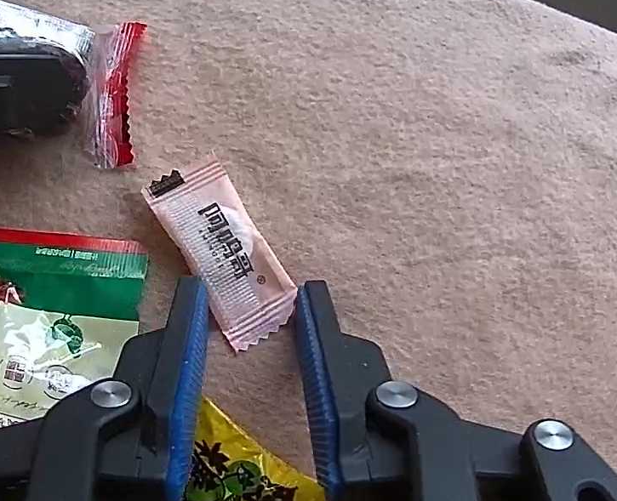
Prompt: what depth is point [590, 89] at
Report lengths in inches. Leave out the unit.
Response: 6.7

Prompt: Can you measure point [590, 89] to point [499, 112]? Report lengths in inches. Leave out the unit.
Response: 1.9

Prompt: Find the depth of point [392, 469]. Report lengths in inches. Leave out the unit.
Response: 2.9

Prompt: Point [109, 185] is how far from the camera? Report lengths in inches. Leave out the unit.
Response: 5.4

